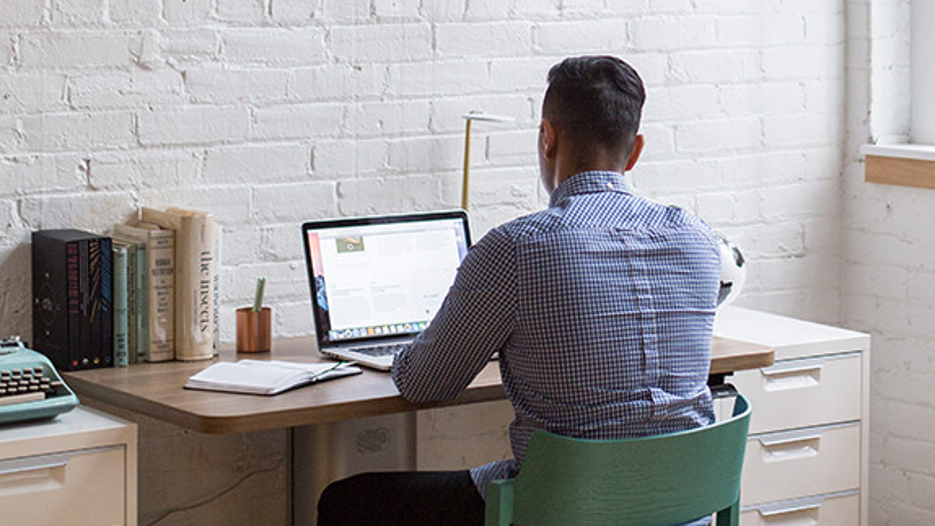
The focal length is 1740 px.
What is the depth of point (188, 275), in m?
3.246
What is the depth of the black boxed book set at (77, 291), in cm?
314.6
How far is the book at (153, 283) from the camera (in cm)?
323.0
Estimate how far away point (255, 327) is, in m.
3.357
